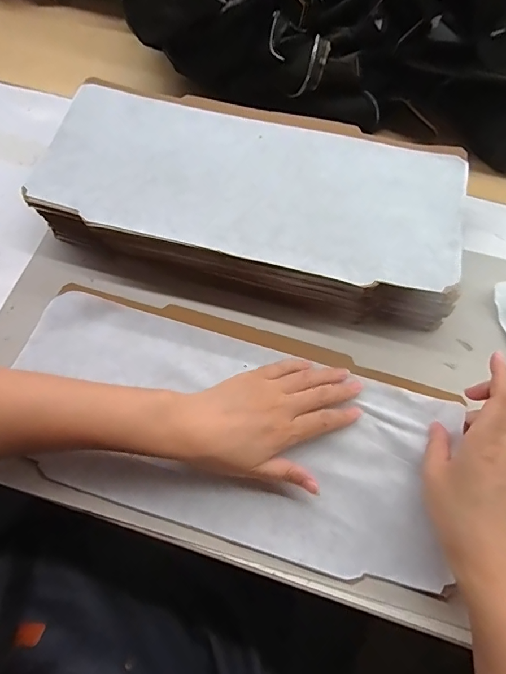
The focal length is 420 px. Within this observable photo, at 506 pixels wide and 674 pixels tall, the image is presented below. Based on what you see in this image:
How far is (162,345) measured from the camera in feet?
1.38

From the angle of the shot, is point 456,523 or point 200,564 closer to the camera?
point 456,523

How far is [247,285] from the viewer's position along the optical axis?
43.7 centimetres

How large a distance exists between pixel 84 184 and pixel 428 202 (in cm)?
34.3

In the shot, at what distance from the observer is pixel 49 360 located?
404 mm

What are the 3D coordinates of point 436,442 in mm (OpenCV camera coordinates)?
(158, 91, 360)

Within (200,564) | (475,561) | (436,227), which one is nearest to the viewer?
(475,561)

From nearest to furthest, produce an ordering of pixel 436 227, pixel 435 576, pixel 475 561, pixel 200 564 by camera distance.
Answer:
pixel 475 561 → pixel 435 576 → pixel 436 227 → pixel 200 564

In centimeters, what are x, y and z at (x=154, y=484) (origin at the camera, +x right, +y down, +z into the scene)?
(-8.6, 12.9, 36.5)

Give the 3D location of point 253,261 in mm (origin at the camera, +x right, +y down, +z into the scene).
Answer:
(0, -71, 393)

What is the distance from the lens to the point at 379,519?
1.176 feet

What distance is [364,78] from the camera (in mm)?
490

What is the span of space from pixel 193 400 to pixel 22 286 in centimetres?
24.2

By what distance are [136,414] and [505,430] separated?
0.921 feet

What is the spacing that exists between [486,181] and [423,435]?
0.32 metres

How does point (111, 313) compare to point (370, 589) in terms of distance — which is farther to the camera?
point (111, 313)

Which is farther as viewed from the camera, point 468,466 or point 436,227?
point 436,227

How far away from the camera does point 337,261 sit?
0.39 meters

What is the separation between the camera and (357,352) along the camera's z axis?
42.0 centimetres

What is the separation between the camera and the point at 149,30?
50.2 cm

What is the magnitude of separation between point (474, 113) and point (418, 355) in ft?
0.99

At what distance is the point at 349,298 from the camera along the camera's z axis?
0.41 metres

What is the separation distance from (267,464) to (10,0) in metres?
0.76
